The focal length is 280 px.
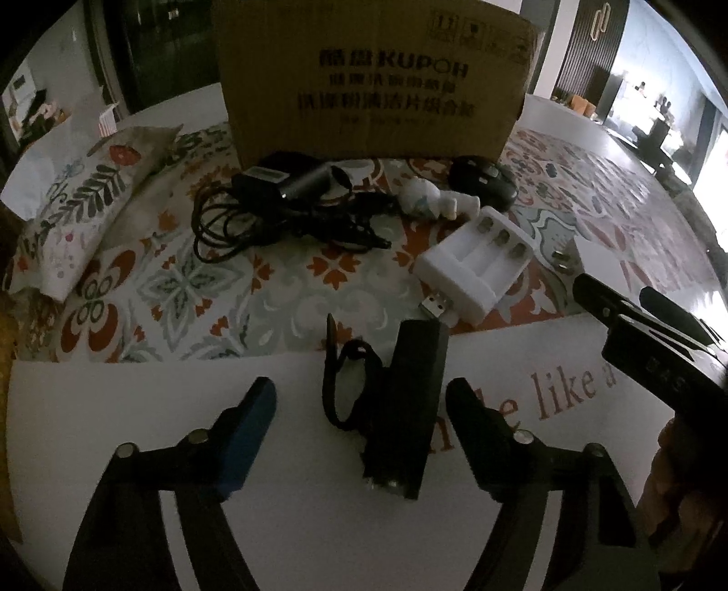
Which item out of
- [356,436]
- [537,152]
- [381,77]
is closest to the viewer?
[356,436]

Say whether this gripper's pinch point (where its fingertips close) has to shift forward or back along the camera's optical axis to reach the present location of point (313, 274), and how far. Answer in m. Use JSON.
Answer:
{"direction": "forward", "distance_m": 0.021}

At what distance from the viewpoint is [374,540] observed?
90 millimetres

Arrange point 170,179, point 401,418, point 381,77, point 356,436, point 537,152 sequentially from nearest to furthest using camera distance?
point 401,418, point 356,436, point 381,77, point 170,179, point 537,152

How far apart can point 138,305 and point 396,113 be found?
8.69 inches

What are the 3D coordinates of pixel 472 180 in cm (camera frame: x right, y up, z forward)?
(7.6, 8.8, 16.6)

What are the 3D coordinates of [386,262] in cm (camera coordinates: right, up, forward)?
(1.4, 2.6, 15.7)

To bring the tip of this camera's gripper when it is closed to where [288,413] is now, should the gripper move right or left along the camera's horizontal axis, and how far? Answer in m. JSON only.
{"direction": "left", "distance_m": 0.032}

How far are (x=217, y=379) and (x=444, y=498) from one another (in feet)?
0.394

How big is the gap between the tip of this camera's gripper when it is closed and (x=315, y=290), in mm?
53

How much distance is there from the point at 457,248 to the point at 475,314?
0.141ft

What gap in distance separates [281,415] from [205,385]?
4.2cm

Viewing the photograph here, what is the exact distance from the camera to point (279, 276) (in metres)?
0.150

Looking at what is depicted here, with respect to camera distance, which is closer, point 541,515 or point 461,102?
point 541,515

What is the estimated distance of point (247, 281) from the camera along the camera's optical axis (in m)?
0.147

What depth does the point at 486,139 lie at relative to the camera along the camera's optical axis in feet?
0.627

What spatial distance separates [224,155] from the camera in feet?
0.704

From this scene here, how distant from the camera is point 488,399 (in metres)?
0.122

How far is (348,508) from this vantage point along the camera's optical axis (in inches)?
3.84

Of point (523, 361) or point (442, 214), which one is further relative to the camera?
point (442, 214)

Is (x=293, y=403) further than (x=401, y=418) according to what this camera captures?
Yes

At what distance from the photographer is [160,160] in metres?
0.210

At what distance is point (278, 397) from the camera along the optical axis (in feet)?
0.392

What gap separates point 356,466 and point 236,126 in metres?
0.221

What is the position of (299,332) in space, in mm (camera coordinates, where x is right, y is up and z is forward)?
(-30, -11, 135)

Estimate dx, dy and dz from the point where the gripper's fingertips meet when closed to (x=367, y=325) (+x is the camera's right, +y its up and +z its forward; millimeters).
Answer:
(3, 27, 8)

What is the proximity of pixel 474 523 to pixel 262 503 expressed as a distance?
0.097 meters
